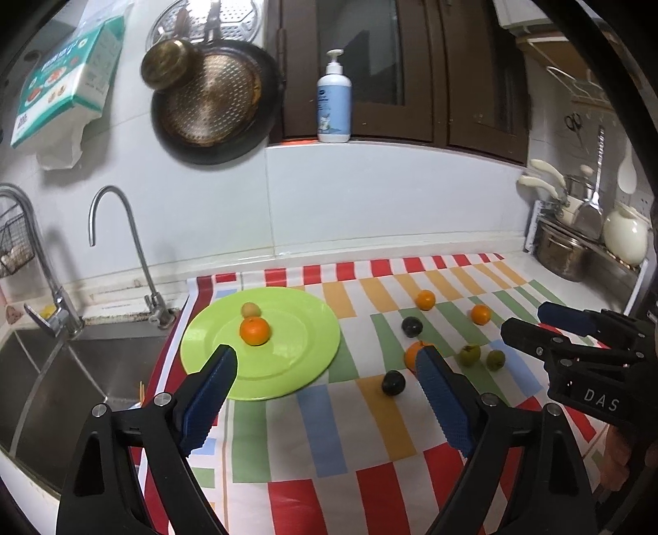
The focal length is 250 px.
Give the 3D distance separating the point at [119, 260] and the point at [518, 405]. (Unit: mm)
714 millimeters.

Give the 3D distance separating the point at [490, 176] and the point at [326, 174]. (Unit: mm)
401 millimeters.

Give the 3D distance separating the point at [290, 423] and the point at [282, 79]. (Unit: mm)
480 millimeters.

